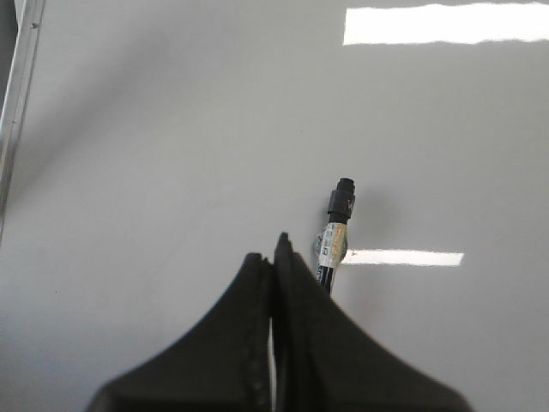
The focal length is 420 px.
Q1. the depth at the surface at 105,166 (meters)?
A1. 0.401 metres

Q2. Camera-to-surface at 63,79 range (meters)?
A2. 0.422 metres

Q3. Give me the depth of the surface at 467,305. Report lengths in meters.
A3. 0.363 metres

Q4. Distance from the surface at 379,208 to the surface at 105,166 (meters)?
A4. 0.260 metres

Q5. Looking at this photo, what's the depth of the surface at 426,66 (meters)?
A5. 0.415 metres

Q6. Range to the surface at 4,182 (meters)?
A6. 0.396 metres

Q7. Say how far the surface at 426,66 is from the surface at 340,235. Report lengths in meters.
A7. 0.193 metres

